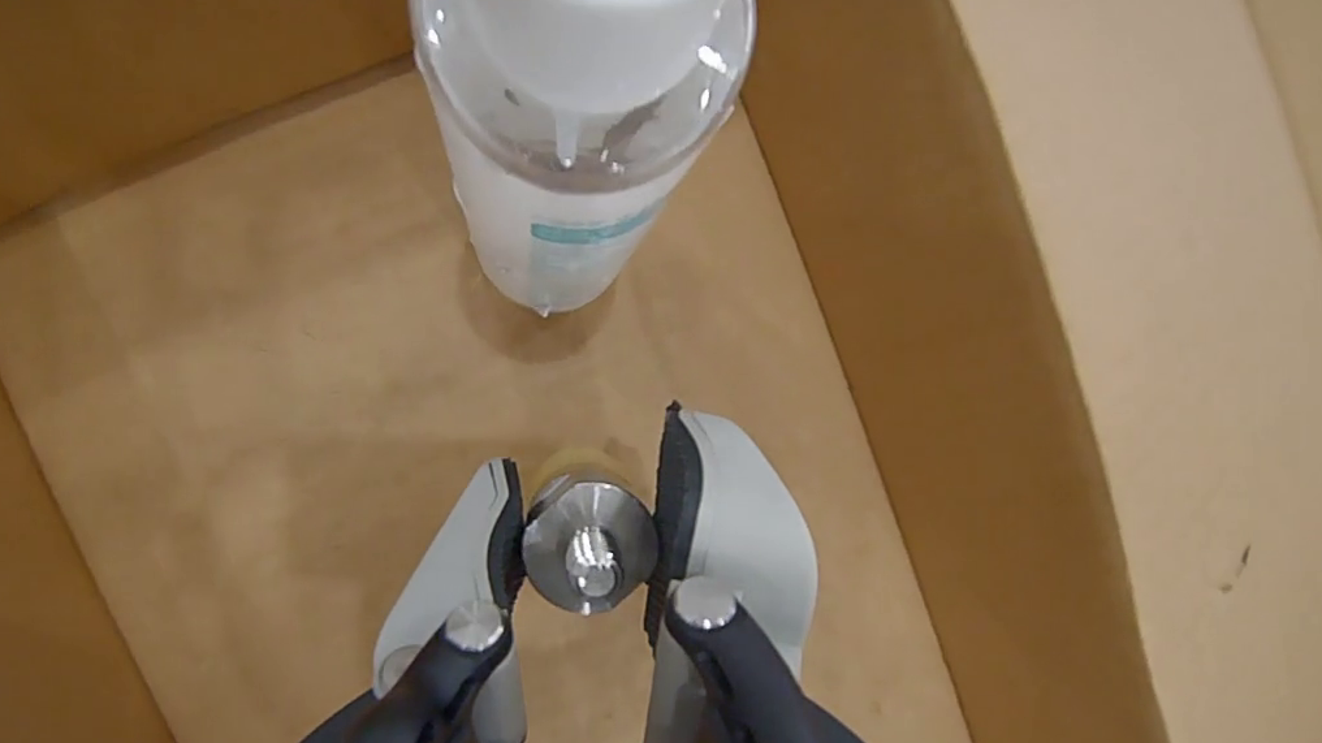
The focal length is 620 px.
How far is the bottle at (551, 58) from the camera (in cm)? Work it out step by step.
Physical size ≈ 3.8 cm
Edges: (417, 58), (750, 58)
Size in the image = 750 − 417 = 333 px
Depth = focal length × physical size / size in the image = 620 × 3.8 / 333 = 7.1 cm
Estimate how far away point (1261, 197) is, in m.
0.17
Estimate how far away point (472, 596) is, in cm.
9.6
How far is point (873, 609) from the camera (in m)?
0.18
